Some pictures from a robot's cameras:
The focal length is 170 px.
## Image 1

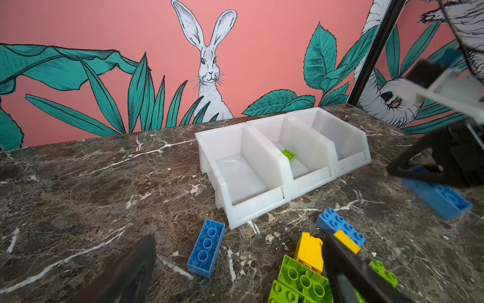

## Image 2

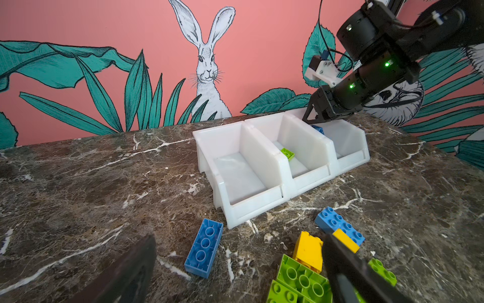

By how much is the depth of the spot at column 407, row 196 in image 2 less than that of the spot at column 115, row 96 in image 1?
3.6 inches

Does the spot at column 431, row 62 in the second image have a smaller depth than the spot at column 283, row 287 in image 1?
No

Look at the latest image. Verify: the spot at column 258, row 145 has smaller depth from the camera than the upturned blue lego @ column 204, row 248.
No

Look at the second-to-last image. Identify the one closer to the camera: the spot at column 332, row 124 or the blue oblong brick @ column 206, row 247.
The blue oblong brick @ column 206, row 247

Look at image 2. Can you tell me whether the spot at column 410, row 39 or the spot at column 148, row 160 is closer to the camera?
The spot at column 410, row 39

